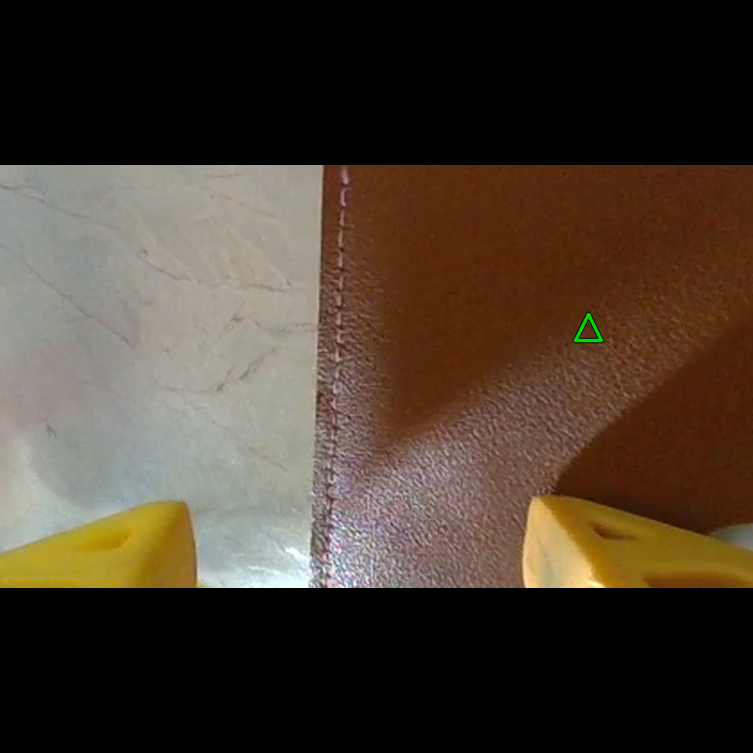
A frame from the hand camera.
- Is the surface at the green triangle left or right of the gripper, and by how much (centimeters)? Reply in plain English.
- For the fingers to line up with the surface at the green triangle, the hand should shift 2.7 cm right.
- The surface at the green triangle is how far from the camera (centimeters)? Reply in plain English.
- The range from the camera to the surface at the green triangle is 8.2 cm.
